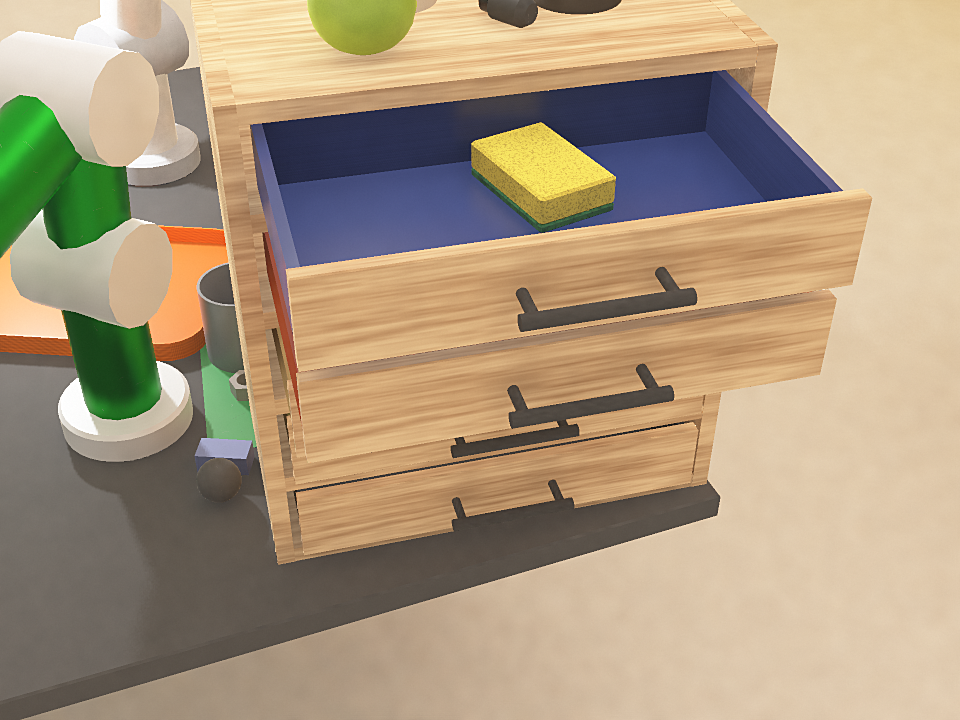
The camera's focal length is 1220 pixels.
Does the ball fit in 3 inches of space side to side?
Yes
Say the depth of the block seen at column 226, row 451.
48 inches
